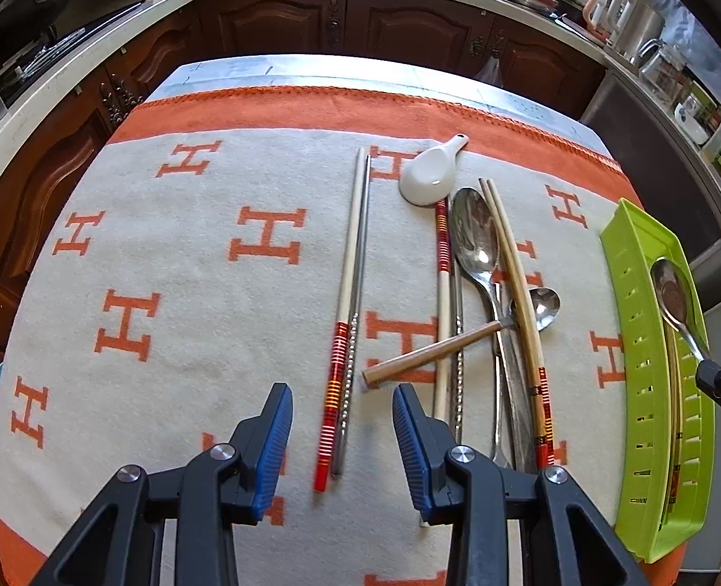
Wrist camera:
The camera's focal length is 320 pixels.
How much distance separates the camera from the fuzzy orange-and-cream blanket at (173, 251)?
0.187 meters
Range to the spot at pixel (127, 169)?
0.220 meters
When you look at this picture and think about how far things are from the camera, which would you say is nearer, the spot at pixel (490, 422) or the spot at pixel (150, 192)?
the spot at pixel (490, 422)
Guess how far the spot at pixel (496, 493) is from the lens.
0.061 meters
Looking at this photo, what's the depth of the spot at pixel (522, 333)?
0.184 meters
